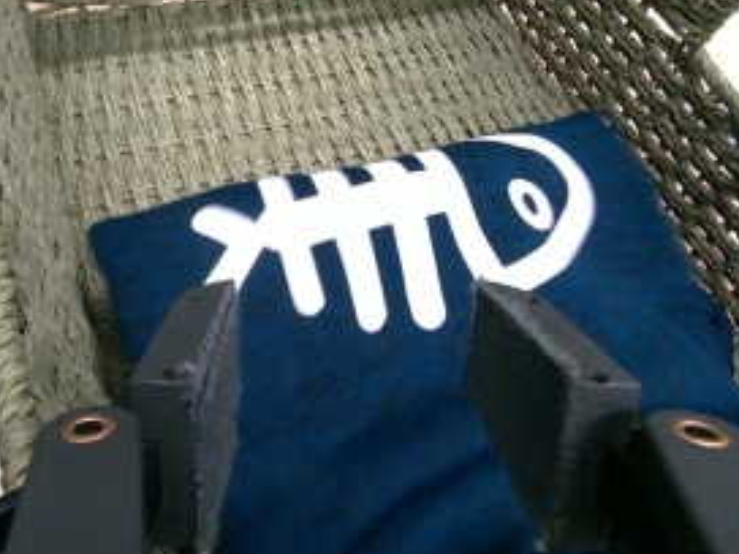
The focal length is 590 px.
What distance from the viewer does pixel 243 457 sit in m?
0.15

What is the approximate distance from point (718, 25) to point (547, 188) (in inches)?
3.66

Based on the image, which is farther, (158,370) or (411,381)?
(411,381)

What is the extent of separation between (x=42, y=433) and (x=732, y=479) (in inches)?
2.91

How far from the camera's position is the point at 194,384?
0.240 ft

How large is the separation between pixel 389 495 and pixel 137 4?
0.27m

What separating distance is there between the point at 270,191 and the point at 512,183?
0.09 m

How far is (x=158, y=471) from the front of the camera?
7.0 centimetres

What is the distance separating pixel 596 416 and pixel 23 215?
4.77 inches

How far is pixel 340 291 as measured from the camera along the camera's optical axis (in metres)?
0.18

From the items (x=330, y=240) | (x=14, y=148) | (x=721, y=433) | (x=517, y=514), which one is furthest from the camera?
(x=330, y=240)

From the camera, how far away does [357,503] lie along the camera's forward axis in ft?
0.51

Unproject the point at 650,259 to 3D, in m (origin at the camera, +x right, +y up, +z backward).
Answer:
(0.101, 0.006, -0.226)

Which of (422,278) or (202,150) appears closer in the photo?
(422,278)

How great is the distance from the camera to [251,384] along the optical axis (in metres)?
0.16

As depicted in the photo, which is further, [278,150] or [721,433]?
[278,150]

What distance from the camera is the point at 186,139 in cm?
26.3

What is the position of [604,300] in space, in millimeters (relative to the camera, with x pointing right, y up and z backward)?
(77, -8, -206)

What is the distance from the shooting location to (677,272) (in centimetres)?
22.7

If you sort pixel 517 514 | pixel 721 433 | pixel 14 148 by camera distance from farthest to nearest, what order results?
pixel 517 514 → pixel 14 148 → pixel 721 433

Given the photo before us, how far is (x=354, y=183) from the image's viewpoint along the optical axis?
7.85 inches

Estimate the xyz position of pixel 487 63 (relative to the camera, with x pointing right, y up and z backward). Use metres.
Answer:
(0.062, 0.115, -0.329)

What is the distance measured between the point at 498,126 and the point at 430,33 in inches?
2.77
